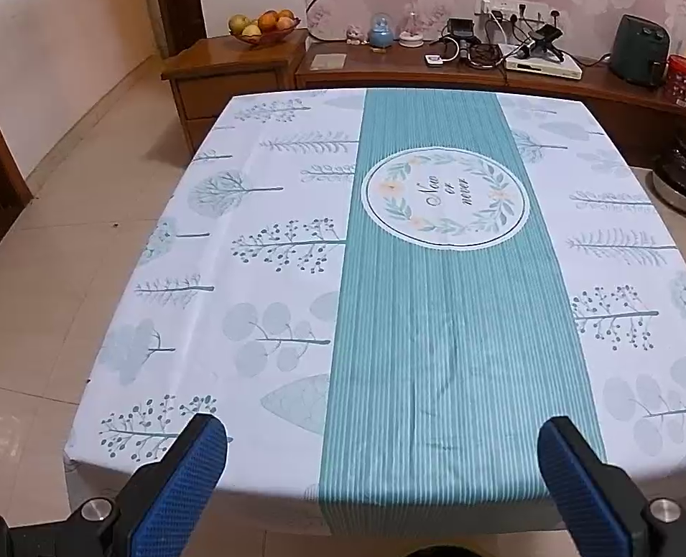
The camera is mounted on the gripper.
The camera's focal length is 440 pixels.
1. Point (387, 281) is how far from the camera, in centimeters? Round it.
46cm
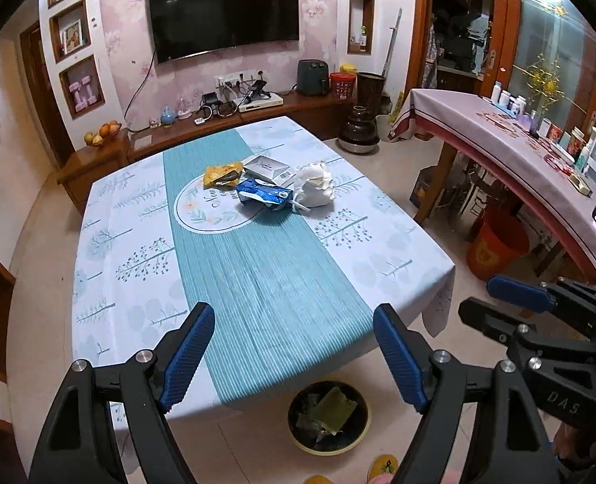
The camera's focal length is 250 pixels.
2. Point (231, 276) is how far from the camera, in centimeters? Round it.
39cm
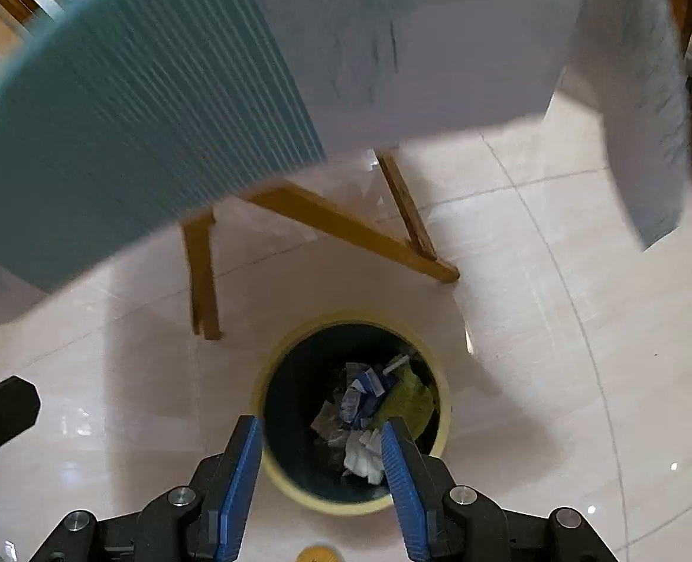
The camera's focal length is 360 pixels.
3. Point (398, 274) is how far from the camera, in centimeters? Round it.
76cm
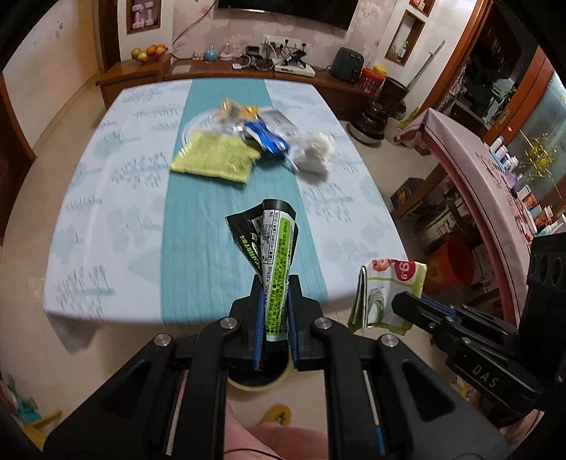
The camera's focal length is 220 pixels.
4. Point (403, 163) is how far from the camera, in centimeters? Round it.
188cm
